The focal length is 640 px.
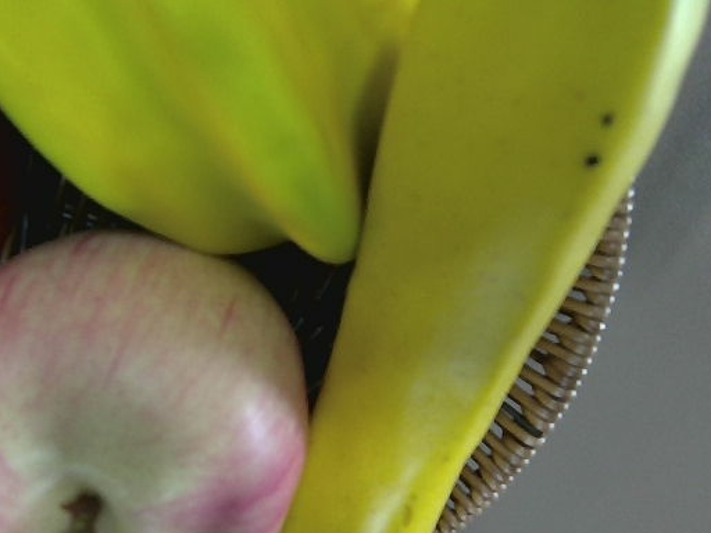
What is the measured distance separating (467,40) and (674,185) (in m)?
0.13

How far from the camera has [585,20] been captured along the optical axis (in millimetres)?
76

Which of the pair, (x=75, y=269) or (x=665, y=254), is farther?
(x=665, y=254)

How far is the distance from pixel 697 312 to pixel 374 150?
0.15m

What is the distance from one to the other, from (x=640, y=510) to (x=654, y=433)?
0.04m

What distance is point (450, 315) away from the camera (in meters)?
0.10

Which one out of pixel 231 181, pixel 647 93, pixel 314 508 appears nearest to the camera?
pixel 647 93

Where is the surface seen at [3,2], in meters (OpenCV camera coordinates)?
(-0.044, -0.033, 0.078)

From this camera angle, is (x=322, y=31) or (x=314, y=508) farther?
(x=314, y=508)

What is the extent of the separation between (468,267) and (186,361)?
0.05 metres

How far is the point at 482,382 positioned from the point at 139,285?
0.06 metres

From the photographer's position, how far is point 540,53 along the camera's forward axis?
0.259 ft

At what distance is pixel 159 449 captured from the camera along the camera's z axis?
10.3 centimetres

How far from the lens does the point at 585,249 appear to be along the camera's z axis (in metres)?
0.09

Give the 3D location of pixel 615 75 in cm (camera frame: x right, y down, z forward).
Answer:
(3.1, -2.3, 7.8)

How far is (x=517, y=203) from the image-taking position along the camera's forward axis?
0.291 ft

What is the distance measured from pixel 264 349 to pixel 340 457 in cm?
2.4

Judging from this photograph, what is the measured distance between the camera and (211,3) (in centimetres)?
7.7

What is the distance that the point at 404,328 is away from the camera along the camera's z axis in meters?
0.10

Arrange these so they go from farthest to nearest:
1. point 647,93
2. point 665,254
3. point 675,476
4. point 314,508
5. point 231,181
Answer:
1. point 675,476
2. point 665,254
3. point 314,508
4. point 231,181
5. point 647,93

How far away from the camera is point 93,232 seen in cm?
11.7

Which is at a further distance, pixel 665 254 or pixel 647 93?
pixel 665 254

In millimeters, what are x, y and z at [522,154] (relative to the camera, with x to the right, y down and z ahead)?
(22, -15, 85)
